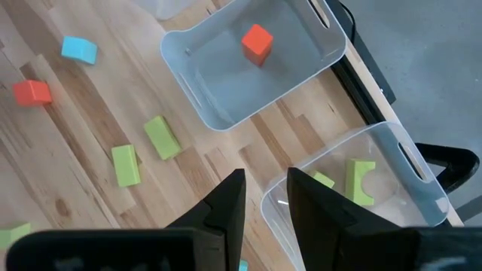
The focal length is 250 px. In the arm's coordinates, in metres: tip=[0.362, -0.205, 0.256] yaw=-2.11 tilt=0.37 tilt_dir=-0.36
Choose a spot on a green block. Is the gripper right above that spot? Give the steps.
Green block: at (163, 139)
Spot straight below the gripper: (265, 149)
Offset right in the picture ≈ -0.155 m
Offset up in the picture ≈ 0.014 m
Picture right, in the arm's axes = (cos(yaw), sin(yaw)) = (cos(-2.11), sin(-2.11)) = (-0.513, -0.858)
Picture up, in the arm's axes = (-sin(yaw), cos(yaw)) = (0.858, -0.513)
Move = offset right × picture right + offset up × picture up = -0.155 × (-0.513, -0.858) + 0.014 × (0.858, -0.513) = (0.092, 0.126) m
Goal = tip + move = (0.362, -0.205) + (0.092, 0.126) = (0.454, -0.079) m
Length of the move = √(0.092² + 0.126²) = 0.156 m
Lined up (within 0.02 m)? 0.156 ≥ 0.02, so no
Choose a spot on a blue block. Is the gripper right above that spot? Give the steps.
Blue block: at (79, 49)
Spot straight below the gripper: (265, 149)
Offset right in the picture ≈ -0.273 m
Offset up in the picture ≈ 0.147 m
Picture right, in the arm's axes = (cos(yaw), sin(yaw)) = (cos(-2.11), sin(-2.11)) = (-0.513, -0.858)
Picture up, in the arm's axes = (-sin(yaw), cos(yaw)) = (0.858, -0.513)
Move = offset right × picture right + offset up × picture up = -0.273 × (-0.513, -0.858) + 0.147 × (0.858, -0.513) = (0.266, 0.159) m
Goal = tip + move = (0.362, -0.205) + (0.266, 0.159) = (0.628, -0.046) m
Length of the move = √(0.266² + 0.159²) = 0.310 m
Lined up (within 0.02 m)? 0.310 ≥ 0.02, so no
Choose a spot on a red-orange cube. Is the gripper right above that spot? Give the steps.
Red-orange cube: at (31, 90)
Spot straight below the gripper: (265, 149)
Offset right in the picture ≈ -0.343 m
Offset up in the picture ≈ 0.086 m
Picture right, in the arm's axes = (cos(yaw), sin(yaw)) = (cos(-2.11), sin(-2.11)) = (-0.513, -0.858)
Picture up, in the arm's axes = (-sin(yaw), cos(yaw)) = (0.858, -0.513)
Move = offset right × picture right + offset up × picture up = -0.343 × (-0.513, -0.858) + 0.086 × (0.858, -0.513) = (0.250, 0.250) m
Goal = tip + move = (0.362, -0.205) + (0.250, 0.250) = (0.612, 0.045) m
Length of the move = √(0.250² + 0.250²) = 0.354 m
Lined up (within 0.02 m)? 0.354 ≥ 0.02, so no
